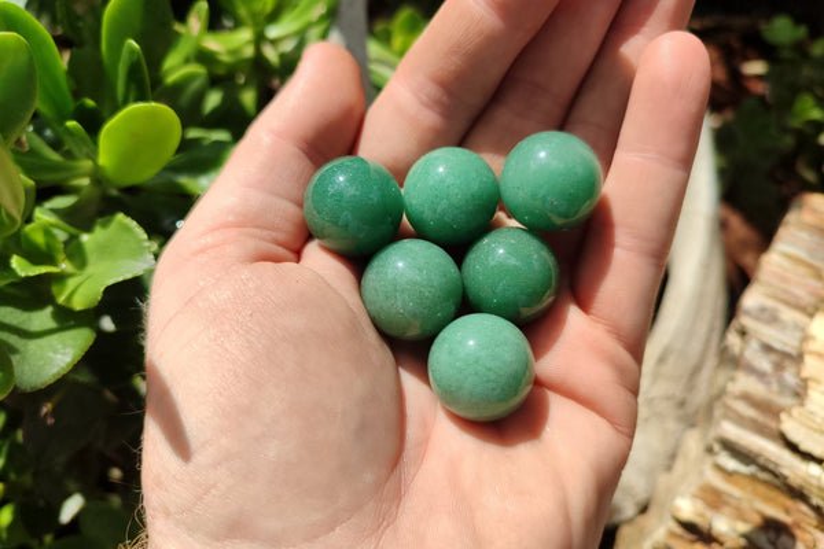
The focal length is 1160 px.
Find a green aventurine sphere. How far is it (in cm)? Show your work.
Pixel: (481, 367)
Endpoints: (464, 316), (497, 417)
Size in pixels = sqrt((497 - 464)^2 + (417 - 316)^2) = 106 px
Actual size: about 2.2 cm
Depth = focal length * actual size / size in pixels = 1160 * 2.2 / 106 = 24.1 cm
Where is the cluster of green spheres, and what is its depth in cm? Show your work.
Pixel: (466, 236)
Endpoints: (427, 154), (510, 412)
Size in pixels = sqrt((510 - 427)^2 + (412 - 154)^2) = 271 px
Actual size: about 5.9 cm
Depth = focal length * actual size / size in pixels = 1160 * 5.9 / 271 = 25.3 cm
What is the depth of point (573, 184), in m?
0.249
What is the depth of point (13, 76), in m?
0.219
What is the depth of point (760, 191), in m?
0.380
